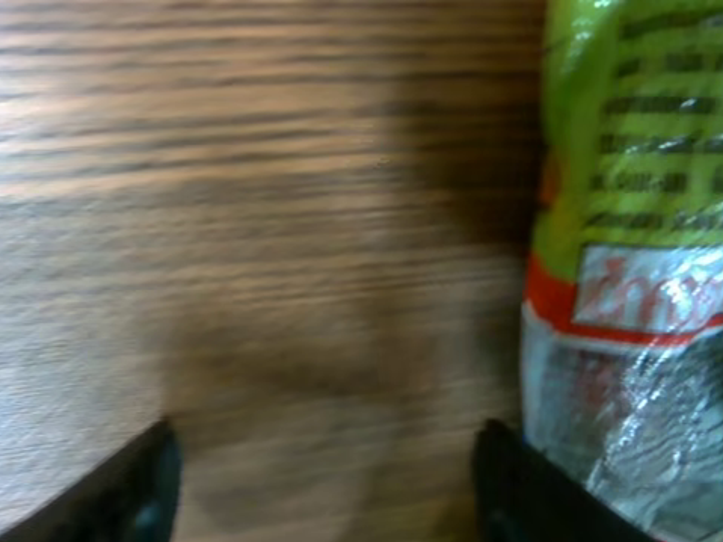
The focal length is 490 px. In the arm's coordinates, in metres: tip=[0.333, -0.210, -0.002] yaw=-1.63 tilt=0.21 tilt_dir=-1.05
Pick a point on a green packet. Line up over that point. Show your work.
Green packet: at (676, 197)
Spot straight below the gripper: (320, 424)
Error right in the image: about 0.042 m
Error up in the image: about 0.053 m
Image right, in the arm's axes = (cos(yaw), sin(yaw)) = (cos(-1.63), sin(-1.63)) = (-0.059, -0.998)
Image up, in the arm's axes = (-sin(yaw), cos(yaw)) = (0.998, -0.059)
Move = error right * image right + error up * image up = 0.042 * (-0.059, -0.998) + 0.053 * (0.998, -0.059) = (0.050, -0.045) m
New position = tip + move = (0.333, -0.210) + (0.050, -0.045) = (0.383, -0.255) m
Distance to move = sqrt(0.050^2 + (-0.045)^2) = 0.067 m
Already lined up (within 0.02 m)? 0.067 >= 0.02, so no
